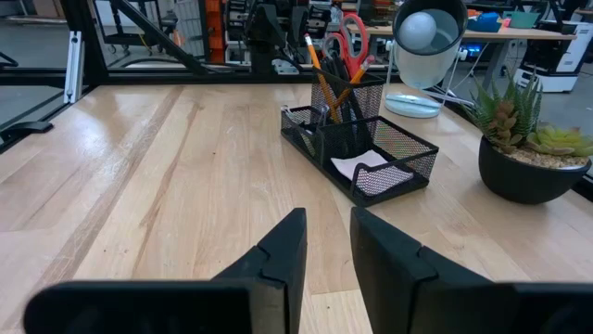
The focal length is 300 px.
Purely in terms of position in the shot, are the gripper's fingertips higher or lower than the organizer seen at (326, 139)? The gripper's fingertips are lower in the shot.
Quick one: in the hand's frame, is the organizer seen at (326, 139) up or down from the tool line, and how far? Move 1.6in down.
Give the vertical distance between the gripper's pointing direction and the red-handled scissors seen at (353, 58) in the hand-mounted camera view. It's 2.1in up.
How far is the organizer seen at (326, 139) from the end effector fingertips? Estimated at 10.4in.
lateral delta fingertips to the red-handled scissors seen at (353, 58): Just about 2.6in right.
